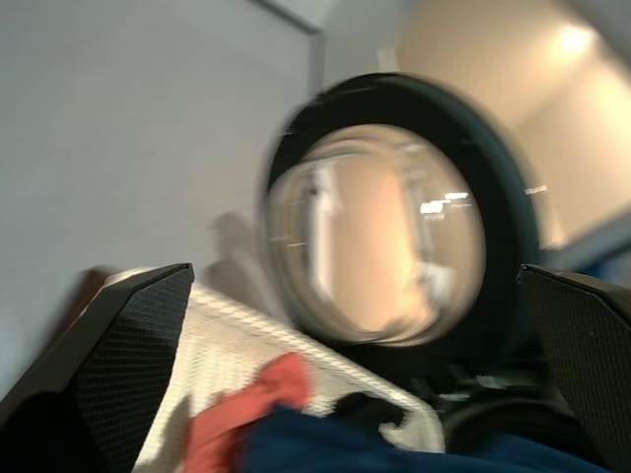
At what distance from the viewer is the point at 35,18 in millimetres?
961

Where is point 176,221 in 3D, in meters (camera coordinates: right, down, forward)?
(-0.312, -0.044, 0.885)

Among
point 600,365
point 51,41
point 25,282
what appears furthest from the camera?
point 51,41

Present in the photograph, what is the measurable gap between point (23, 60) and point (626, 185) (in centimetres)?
116.2

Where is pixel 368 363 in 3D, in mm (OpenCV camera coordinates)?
(78, 173, 542)

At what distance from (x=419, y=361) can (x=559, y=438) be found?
16.1cm

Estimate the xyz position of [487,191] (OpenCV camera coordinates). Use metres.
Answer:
(0.174, -0.048, 0.383)

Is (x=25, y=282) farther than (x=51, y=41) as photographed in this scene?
No

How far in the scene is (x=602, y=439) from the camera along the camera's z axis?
68 millimetres

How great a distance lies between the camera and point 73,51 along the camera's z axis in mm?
971

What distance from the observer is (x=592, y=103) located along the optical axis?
409 millimetres

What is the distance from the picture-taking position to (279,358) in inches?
16.99

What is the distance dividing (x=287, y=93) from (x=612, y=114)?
1.126m

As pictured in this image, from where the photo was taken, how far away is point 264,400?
399 mm

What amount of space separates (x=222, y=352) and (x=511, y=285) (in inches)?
12.21

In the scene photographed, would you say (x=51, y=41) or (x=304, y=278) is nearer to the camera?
(x=304, y=278)

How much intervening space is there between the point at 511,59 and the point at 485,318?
379mm

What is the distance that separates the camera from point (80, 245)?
0.745 m

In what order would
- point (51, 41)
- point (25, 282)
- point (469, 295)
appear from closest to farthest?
point (469, 295)
point (25, 282)
point (51, 41)

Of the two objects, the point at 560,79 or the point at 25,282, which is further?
the point at 25,282

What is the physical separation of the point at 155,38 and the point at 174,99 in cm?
24.8

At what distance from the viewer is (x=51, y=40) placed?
0.954 meters

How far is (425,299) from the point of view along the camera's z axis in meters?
0.457
